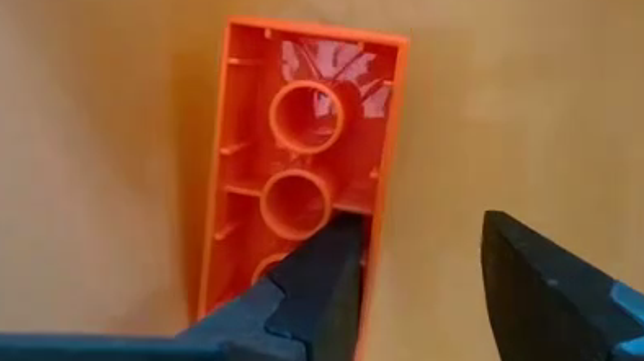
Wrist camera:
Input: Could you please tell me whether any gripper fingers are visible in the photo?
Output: Yes, they are.
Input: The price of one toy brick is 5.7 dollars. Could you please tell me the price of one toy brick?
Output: 5.7 dollars
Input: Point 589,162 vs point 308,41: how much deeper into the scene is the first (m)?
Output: 0.021 metres
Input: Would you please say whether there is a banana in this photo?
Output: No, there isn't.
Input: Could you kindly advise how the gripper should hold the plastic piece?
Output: Grip it gently but firmly by its side wall, keeping it steady as you lift.
